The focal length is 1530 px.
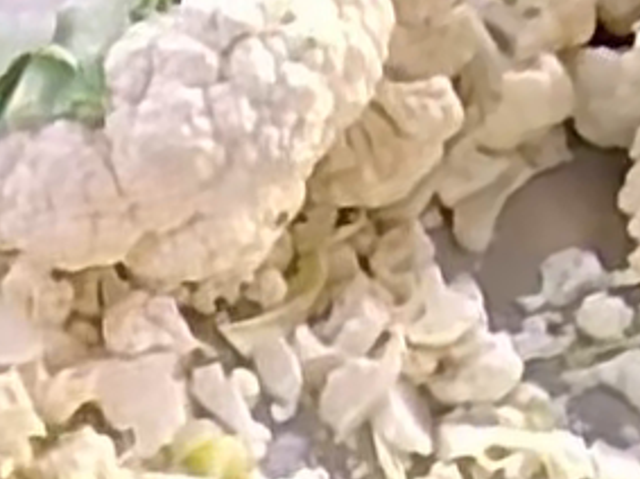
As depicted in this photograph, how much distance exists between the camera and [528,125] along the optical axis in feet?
2.092

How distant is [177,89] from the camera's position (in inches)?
18.92

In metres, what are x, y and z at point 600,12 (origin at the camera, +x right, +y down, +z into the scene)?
(0.119, -0.097, 0.670)

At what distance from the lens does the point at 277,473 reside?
55.4 cm

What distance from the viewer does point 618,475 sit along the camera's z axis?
1.883ft

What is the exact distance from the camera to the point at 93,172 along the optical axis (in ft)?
1.639

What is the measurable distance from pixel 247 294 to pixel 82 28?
0.139m

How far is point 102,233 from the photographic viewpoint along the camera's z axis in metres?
0.520

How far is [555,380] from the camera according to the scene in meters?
0.607

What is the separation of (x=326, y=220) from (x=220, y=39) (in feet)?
0.493

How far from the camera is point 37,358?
53.5 centimetres

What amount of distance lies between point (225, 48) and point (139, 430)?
149 millimetres

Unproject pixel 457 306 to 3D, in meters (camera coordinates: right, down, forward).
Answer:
(0.051, 0.025, 0.584)

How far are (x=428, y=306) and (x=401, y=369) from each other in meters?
0.027

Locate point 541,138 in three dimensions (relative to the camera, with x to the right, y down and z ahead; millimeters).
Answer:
(93, -43, 659)

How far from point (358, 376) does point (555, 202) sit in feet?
0.556

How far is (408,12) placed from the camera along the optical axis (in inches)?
24.09

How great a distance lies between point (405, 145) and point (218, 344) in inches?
4.24
